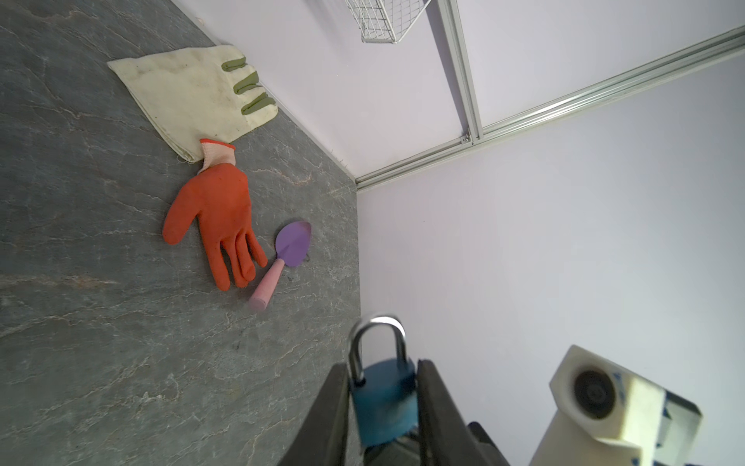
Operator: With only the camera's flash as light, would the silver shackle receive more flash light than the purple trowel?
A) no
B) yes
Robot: B) yes
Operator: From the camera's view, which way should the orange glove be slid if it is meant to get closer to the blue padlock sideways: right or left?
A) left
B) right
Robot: B) right
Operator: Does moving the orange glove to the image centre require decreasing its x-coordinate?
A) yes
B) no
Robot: B) no
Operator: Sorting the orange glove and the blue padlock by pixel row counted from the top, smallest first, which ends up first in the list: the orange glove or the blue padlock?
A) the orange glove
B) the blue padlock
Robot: A) the orange glove
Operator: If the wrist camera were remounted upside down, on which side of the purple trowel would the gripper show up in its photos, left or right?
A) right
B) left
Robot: B) left
